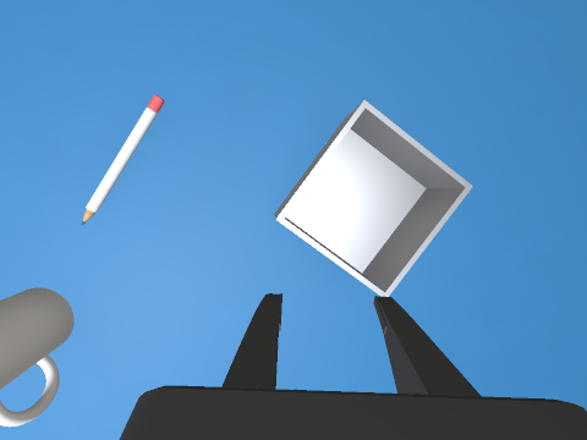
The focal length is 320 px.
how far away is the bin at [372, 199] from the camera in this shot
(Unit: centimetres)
32.3 centimetres
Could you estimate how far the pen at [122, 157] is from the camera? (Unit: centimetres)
29.2 centimetres
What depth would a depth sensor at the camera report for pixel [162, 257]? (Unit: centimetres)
31.3 centimetres
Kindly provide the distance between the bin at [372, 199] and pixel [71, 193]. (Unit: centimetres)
29.6 centimetres
